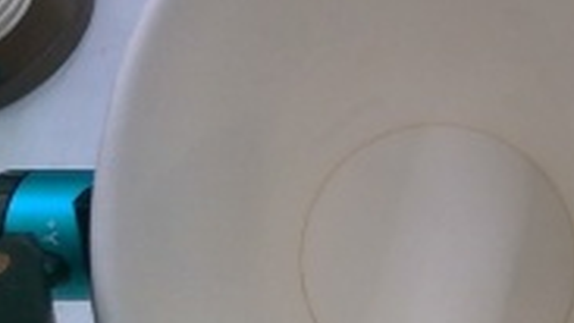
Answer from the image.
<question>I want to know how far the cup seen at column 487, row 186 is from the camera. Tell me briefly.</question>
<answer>Looking through the camera, the cup seen at column 487, row 186 is about 4.2 in away.</answer>
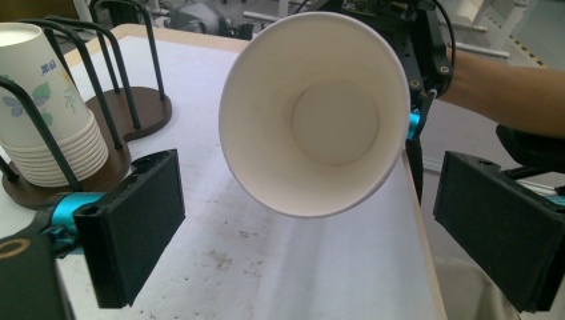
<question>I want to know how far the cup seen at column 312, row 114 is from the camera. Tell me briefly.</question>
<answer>Looking through the camera, the cup seen at column 312, row 114 is about 6.7 in away.</answer>
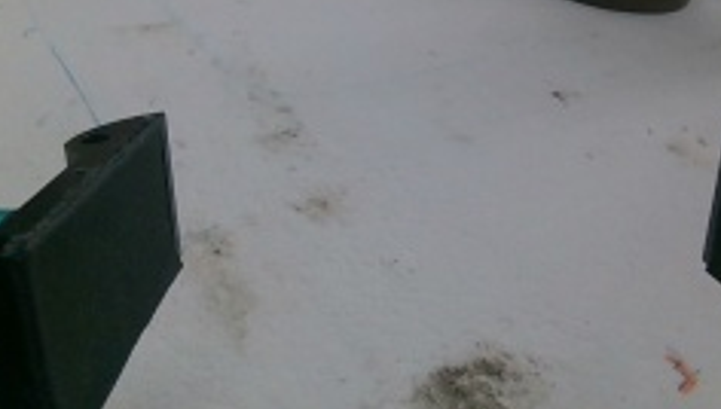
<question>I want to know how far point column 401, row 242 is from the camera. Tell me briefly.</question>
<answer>Looking through the camera, point column 401, row 242 is about 7.5 in away.</answer>
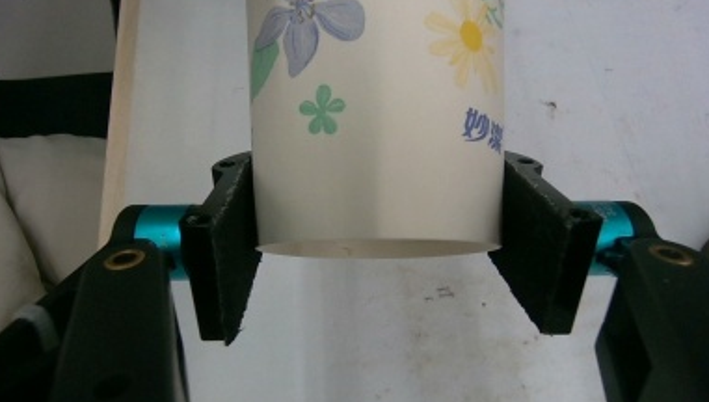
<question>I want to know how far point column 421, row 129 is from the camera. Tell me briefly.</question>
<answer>Looking through the camera, point column 421, row 129 is about 2.6 in away.</answer>
